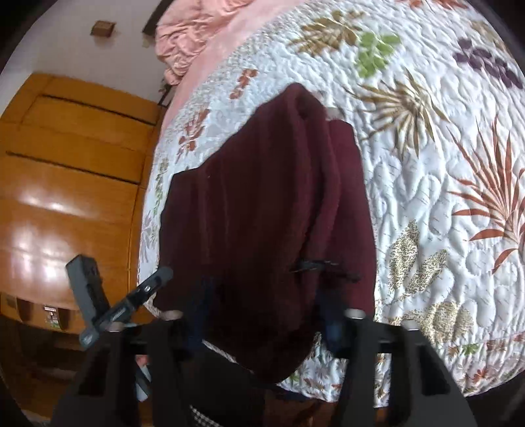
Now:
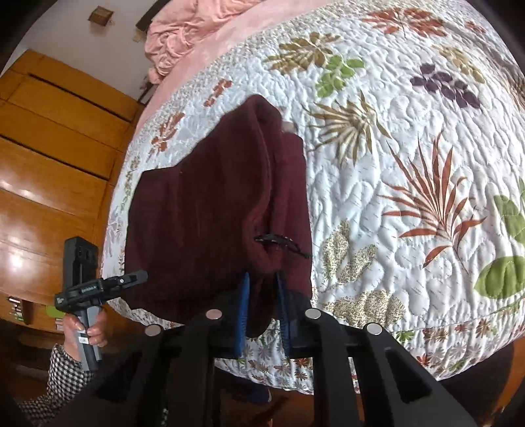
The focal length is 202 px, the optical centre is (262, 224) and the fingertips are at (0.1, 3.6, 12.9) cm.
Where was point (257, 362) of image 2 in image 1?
[313, 380]
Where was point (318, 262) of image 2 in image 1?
[384, 271]
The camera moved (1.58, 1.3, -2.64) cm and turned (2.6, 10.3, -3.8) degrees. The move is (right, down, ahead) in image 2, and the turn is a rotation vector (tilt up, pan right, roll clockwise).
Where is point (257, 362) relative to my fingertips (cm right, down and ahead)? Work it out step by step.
Same point in image 1: (313, 380)
Lens distortion: too large to triangulate
Depth ≈ 15.7 cm
Right of the camera ≈ -0.5 cm
Down from the camera ≈ 12.9 cm
From the fingertips = (right, down, depth) - fingertips = (-0.5, 12.9, 15.7) - (0.1, 3.6, 12.9) = (-0.6, 9.3, 2.8) cm
Between the fingers? no
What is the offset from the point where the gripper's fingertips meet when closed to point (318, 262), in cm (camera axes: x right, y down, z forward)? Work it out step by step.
Same point in image 1: (384, 271)
Lens distortion: too large to triangulate
Depth ≈ 15.9 cm
Right of the camera ≈ 4.6 cm
Down from the camera ≈ 3.1 cm
From the fingertips = (right, down, depth) - fingertips = (4.6, 3.1, 15.9) - (0.1, 3.6, 12.9) = (4.5, -0.5, 3.0) cm
Between the fingers? no
